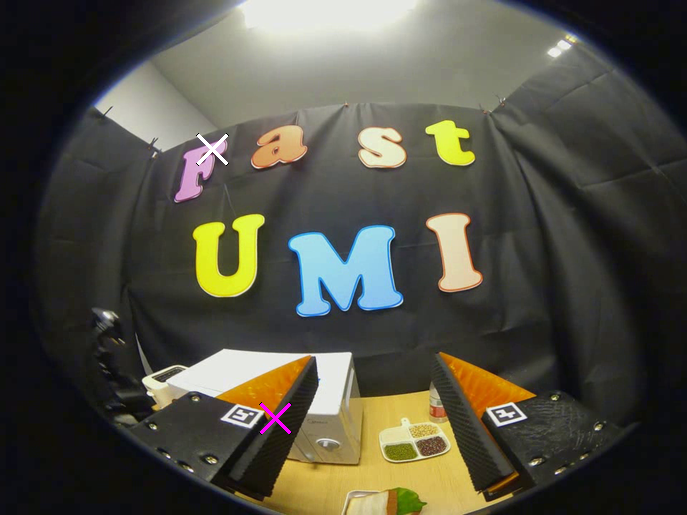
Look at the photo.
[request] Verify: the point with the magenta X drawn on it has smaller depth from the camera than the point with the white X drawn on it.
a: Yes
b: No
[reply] a
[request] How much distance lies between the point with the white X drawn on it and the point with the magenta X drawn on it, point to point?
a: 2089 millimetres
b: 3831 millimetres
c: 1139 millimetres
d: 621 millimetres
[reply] c
